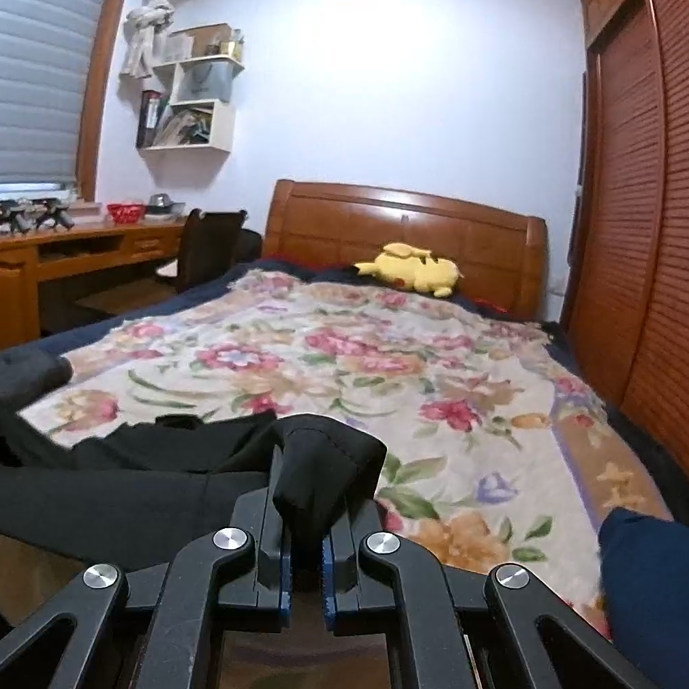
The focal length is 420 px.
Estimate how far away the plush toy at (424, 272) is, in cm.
189.8
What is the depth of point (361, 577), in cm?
7.5
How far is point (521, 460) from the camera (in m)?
0.662
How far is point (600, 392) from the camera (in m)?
1.086
